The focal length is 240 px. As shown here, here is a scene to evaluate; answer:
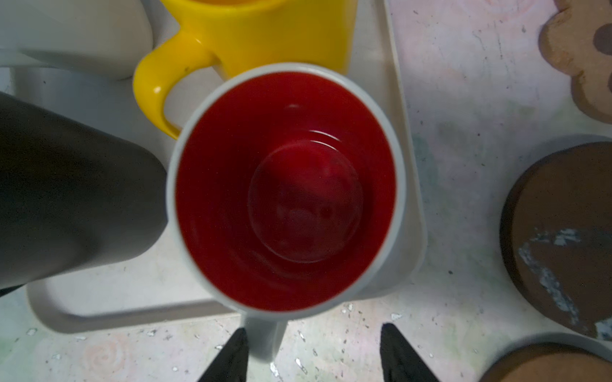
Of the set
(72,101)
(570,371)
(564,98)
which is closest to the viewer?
(570,371)

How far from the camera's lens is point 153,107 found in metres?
0.095

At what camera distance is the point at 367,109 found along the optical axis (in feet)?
0.265

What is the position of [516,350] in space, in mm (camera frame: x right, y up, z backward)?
(134, -95, -152)

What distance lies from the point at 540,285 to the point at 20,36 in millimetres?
307

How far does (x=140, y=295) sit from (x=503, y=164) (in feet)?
0.872

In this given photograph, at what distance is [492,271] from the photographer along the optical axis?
0.157 m

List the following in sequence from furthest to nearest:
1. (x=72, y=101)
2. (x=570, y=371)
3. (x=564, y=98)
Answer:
(x=72, y=101) > (x=564, y=98) > (x=570, y=371)

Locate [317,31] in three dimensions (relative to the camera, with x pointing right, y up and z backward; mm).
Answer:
(4, 55, -92)

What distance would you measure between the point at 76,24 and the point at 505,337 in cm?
30.1

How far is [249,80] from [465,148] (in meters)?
0.150

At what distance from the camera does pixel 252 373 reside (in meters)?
0.165

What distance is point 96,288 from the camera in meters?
0.180

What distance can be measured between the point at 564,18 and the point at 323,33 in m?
0.185

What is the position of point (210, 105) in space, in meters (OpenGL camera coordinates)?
(-0.032, 0.027, -0.083)

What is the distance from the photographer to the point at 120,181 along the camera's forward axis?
0.442 feet

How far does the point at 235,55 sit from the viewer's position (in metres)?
0.094

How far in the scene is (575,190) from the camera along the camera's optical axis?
0.146 meters

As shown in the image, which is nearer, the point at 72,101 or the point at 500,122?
the point at 500,122

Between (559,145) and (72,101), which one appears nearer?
(559,145)

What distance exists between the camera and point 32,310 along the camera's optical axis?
0.171 metres

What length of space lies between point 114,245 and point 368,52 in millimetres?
201

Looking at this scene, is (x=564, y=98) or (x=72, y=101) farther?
(x=72, y=101)
